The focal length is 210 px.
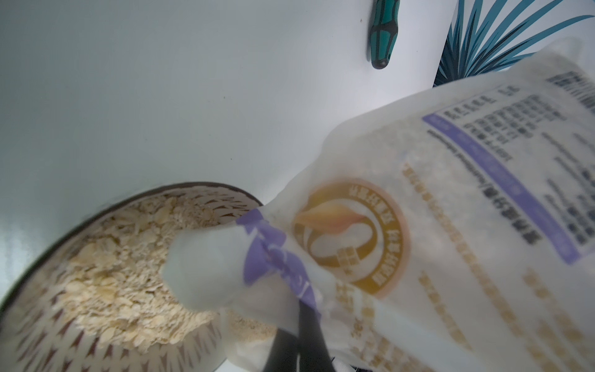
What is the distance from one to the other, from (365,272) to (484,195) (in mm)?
43

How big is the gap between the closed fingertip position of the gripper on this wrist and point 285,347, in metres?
0.031

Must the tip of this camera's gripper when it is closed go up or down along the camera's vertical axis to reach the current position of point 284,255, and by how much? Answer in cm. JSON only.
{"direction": "up", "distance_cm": 2.6}

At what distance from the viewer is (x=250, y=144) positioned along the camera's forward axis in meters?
0.167

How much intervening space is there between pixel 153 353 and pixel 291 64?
21.1 cm

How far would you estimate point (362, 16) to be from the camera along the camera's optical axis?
23.3 centimetres

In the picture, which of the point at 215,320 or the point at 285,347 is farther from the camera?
the point at 215,320

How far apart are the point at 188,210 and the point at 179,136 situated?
0.042m

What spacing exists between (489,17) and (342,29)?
0.520 meters

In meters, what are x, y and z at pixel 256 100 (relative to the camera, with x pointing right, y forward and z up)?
(-0.031, 0.161, 0.061)

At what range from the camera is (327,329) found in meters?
0.075

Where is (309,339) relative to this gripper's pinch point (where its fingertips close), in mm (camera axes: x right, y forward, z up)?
(4, -28, 4)

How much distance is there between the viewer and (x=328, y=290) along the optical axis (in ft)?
0.235

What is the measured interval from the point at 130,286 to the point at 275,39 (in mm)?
180

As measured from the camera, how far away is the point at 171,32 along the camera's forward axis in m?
0.112

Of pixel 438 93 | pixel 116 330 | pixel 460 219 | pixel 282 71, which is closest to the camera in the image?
pixel 460 219

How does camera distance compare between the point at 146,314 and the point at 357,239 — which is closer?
the point at 357,239

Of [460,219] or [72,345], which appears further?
[72,345]

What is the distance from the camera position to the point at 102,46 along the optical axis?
0.094m

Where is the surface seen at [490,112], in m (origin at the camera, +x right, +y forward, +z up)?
(0.070, 0.075, 0.024)

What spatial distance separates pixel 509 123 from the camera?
2.79 inches

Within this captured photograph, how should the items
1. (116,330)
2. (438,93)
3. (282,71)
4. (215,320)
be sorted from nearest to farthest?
(438,93) < (116,330) < (215,320) < (282,71)

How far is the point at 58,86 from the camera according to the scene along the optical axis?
0.289ft

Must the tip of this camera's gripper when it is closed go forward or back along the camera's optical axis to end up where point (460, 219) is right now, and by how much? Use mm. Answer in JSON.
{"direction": "back", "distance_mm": 32}

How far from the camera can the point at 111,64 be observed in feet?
0.321

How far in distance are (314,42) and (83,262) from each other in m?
0.214

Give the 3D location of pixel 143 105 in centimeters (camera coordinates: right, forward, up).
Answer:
(-8.2, 11.1, 4.0)
